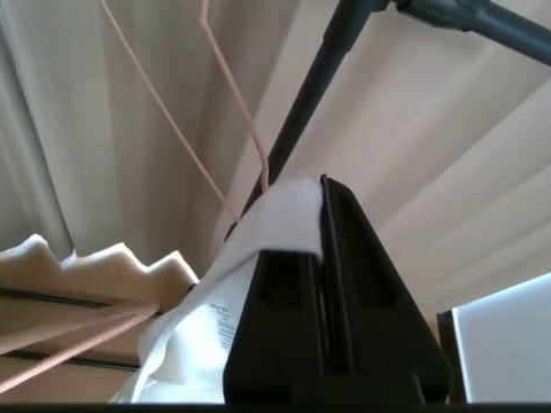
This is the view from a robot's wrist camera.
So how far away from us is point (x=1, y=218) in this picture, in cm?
Its depth is about 104.0 cm.
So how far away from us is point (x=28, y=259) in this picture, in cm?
Its depth is about 119.2 cm.
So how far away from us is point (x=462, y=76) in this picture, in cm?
Its depth is about 54.5 cm.
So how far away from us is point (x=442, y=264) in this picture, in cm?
Its depth is about 109.0 cm.
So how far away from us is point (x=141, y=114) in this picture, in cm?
Its depth is about 68.0 cm.
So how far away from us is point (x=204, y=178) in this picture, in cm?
Its depth is about 85.8 cm.
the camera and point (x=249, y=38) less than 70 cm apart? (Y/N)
Y
